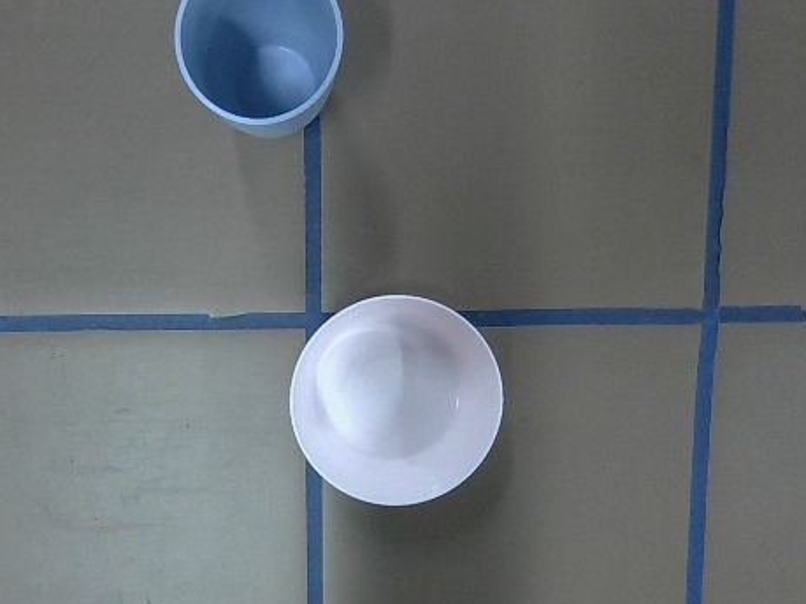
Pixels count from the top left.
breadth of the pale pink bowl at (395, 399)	0.120 m
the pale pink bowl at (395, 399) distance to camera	0.493 m
